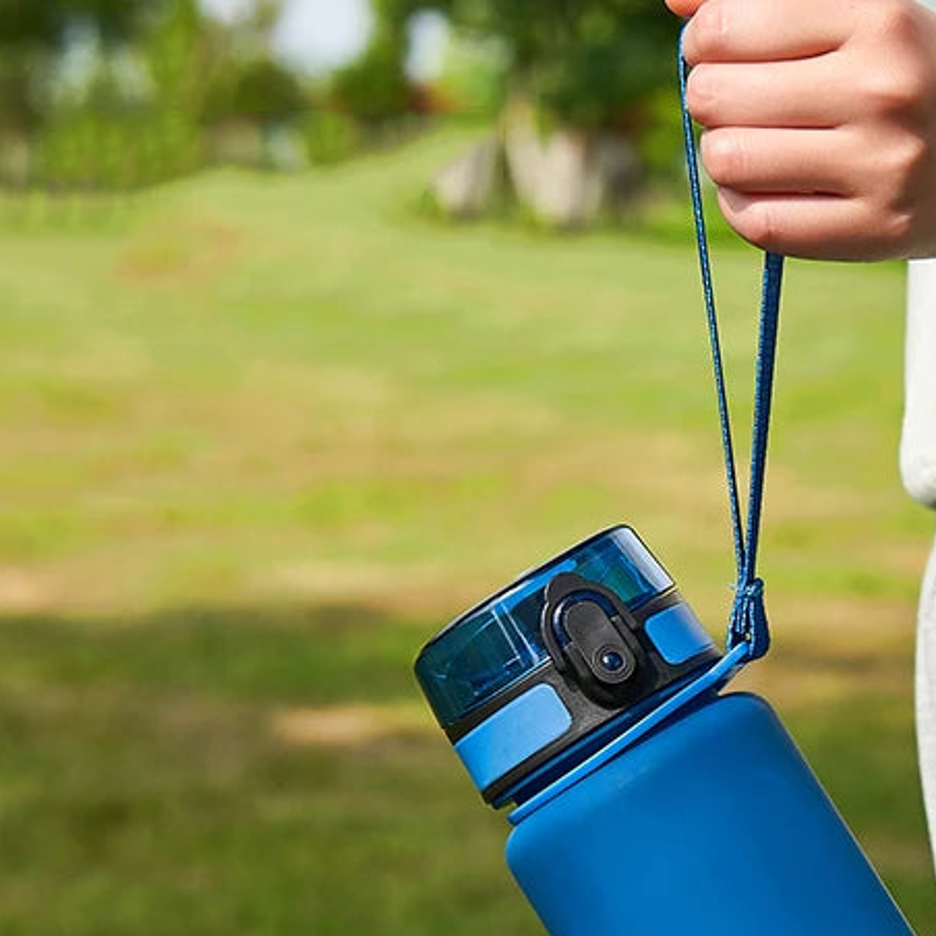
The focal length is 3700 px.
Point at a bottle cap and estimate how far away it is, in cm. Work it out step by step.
Location: (560, 663)
Edges: (450, 738), (674, 585)
Size in pixels = sqrt((674 - 450)^2 + (738 - 585)^2) = 271 px
Actual size ≈ 6.3 cm
Distance from the camera = focal length * actual size / size in pixels = 3700 * 6.3 / 271 = 86.0 cm
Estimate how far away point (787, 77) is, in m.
0.772
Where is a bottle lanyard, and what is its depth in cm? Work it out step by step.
Location: (767, 363)
Edges: (684, 52), (758, 657)
Size in pixels = sqrt((758 - 684)^2 + (657 - 52)^2) = 610 px
Actual size ≈ 14.6 cm
Distance from the camera = focal length * actual size / size in pixels = 3700 * 14.6 / 610 = 88.6 cm
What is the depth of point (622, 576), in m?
0.870
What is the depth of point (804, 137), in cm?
77.3
